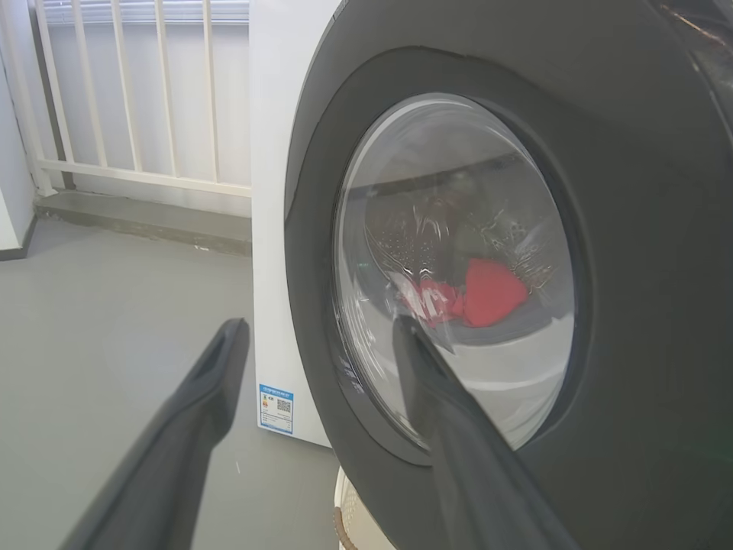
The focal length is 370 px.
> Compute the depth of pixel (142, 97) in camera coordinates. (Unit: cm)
138.4 centimetres
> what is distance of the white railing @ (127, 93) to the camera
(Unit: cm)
136.5 centimetres
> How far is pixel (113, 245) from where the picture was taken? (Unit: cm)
143.8 centimetres
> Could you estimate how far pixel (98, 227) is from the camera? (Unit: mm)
1572 millimetres
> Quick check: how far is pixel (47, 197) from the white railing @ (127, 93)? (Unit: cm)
74.9 centimetres
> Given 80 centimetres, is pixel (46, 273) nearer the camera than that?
no
